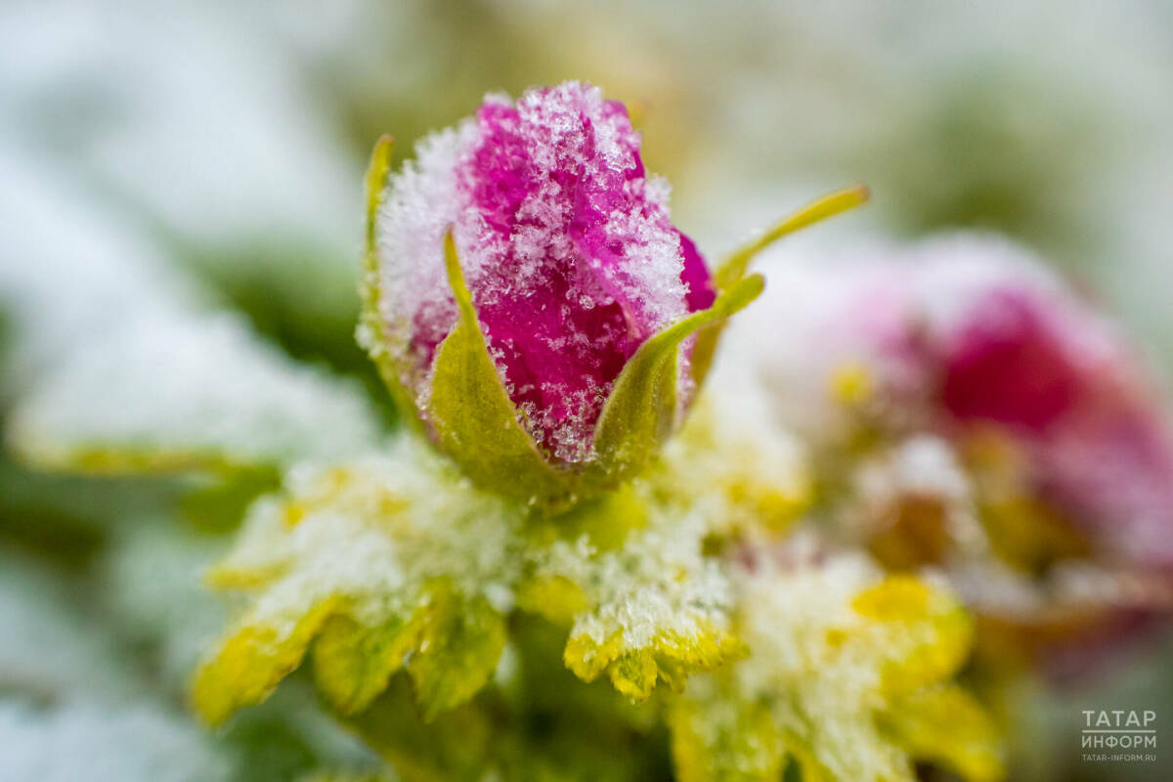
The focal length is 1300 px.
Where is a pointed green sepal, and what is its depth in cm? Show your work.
Position in the image: (483, 408)
Endpoints: (446, 237), (521, 499)
Apparent size = √((521 − 446)² + (499 − 237)²) = 273 px
Real size ≈ 1.6 cm
Depth = focal length × real size ÷ apparent size = 1300 × 1.6 ÷ 273 = 7.6 cm
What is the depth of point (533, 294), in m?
0.075
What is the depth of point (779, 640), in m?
0.092
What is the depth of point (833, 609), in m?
0.094
